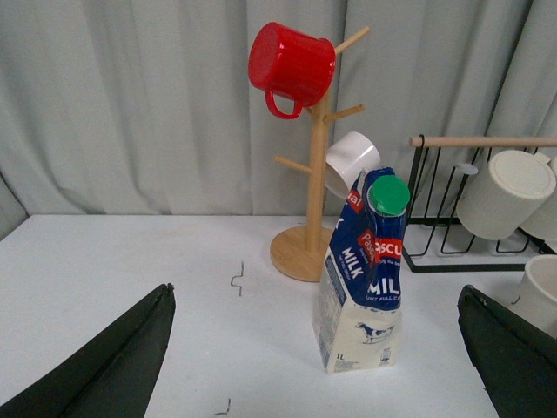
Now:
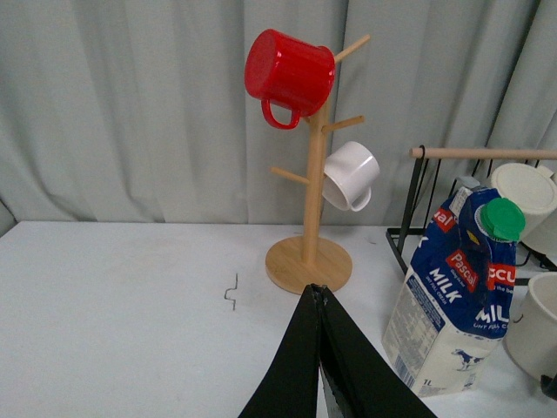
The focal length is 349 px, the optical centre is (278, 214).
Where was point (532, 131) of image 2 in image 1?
[530, 119]
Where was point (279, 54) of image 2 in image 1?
[282, 46]
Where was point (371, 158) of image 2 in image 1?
[372, 147]
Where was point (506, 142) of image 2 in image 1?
[506, 130]
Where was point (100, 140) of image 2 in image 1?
[109, 134]
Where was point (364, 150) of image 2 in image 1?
[365, 140]
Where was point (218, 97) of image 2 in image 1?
[223, 91]
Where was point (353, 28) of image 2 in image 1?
[353, 21]
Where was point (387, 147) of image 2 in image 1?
[388, 137]
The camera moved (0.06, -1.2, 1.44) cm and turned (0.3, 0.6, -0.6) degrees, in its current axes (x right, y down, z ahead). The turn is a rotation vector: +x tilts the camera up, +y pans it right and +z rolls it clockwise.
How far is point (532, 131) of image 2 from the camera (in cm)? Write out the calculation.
Same point in image 1: (530, 119)
Lens distortion: small
Corrected for the turn = (530, 119) rotated by (-0.3, -0.6, 0.6) degrees = (525, 124)
Disparity in x = 525 - 532 = -7 px, too small to triangulate
Depth by eye ≈ 48.9 cm
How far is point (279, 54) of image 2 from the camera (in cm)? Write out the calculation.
Same point in image 1: (282, 46)
Lens distortion: small
Corrected for the turn = (282, 46) rotated by (-0.3, -0.6, 0.6) degrees = (280, 48)
Disparity in y = 48 - 54 = -6 px, too small to triangulate
Depth by eye ≈ 30.7 cm
